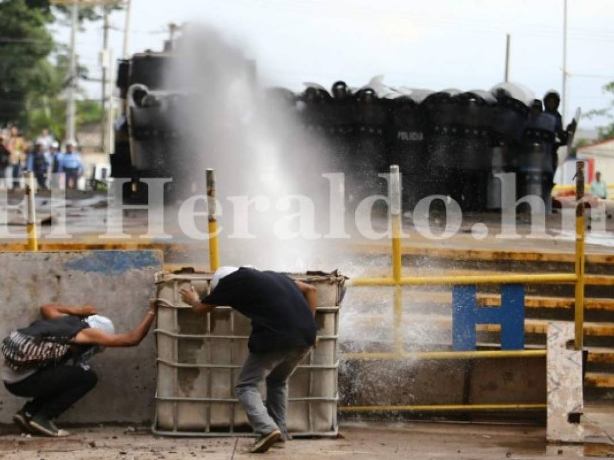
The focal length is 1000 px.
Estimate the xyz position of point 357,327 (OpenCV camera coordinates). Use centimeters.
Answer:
(40, 76, 788)

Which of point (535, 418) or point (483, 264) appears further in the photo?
point (483, 264)

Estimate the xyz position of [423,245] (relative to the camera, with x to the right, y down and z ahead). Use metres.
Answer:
(1.17, 0.16, 10.10)

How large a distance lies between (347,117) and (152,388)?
33.4 ft

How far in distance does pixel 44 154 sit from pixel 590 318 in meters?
17.9

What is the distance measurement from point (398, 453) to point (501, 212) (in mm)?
11203

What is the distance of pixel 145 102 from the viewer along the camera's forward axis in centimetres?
1618

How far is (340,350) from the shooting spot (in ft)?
24.7

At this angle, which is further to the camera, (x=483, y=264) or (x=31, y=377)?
(x=483, y=264)

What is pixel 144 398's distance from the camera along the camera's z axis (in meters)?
7.03

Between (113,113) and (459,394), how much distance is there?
38458 mm

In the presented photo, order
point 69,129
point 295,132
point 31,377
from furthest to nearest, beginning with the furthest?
1. point 69,129
2. point 295,132
3. point 31,377

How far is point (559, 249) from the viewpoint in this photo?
1097 cm

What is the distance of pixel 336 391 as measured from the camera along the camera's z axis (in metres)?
6.71

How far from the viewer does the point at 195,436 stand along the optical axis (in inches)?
258

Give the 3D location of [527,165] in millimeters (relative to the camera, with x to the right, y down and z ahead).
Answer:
(3831, -1119, 17467)

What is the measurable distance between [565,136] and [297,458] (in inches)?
520

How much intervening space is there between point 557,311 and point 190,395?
11.8 feet

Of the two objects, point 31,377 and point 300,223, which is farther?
point 300,223

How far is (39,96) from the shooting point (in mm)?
43412

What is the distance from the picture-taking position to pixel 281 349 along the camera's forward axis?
614 cm

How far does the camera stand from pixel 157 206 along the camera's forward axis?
53.5 ft

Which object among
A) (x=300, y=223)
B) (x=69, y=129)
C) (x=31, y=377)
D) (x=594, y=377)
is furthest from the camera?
(x=69, y=129)
